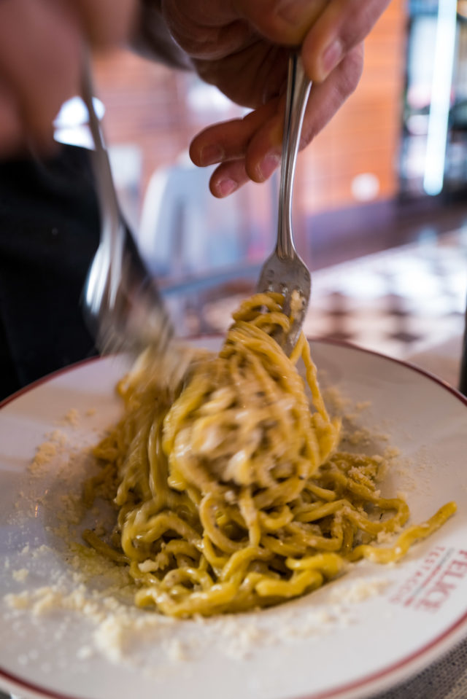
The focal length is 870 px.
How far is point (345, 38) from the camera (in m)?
0.392
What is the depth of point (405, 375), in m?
0.505
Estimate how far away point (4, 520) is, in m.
0.423
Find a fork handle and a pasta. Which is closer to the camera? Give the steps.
Fork handle: at (290, 149), depth ~ 44.9 cm
Pasta: at (241, 480), depth ~ 40.8 cm
Comparison: 40.8 < 44.9
Closer: pasta
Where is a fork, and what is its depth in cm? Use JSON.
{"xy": [119, 267], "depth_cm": 43.0}
